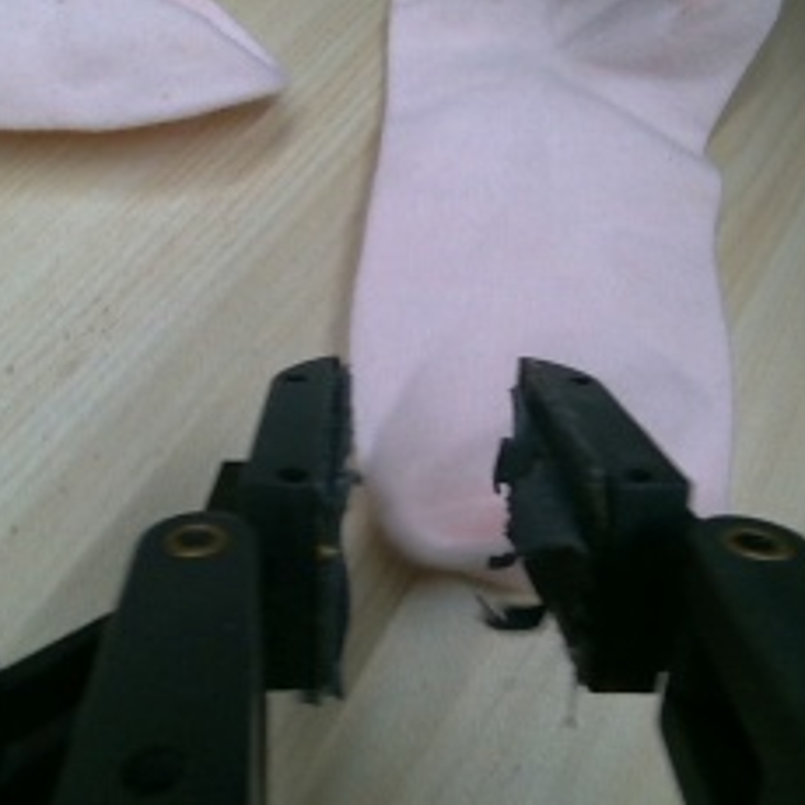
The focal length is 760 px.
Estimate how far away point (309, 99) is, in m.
0.173
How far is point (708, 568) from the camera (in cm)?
6.8
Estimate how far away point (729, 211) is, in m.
0.184
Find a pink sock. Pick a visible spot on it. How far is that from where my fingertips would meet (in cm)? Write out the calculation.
Where the fingertips would meet: pixel (429, 435), depth: about 11.4 cm
Pink sock: pixel (568, 64), depth: about 19.1 cm
Ahead = object depth - fingertip depth = 19.1 - 11.4 = 7.7 cm
Right of the fingertips: about 4.2 cm
Down from the fingertips: about -8.9 cm
Straight-line distance = sqrt(ahead^2 + right^2 + down^2) = sqrt(7.7^2 + 4.2^2 + (-8.9)^2) = 12.5 cm
